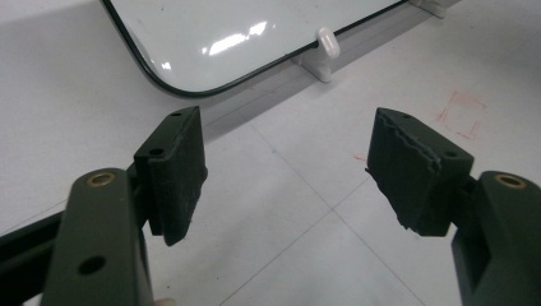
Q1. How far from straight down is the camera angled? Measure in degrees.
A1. about 35 degrees

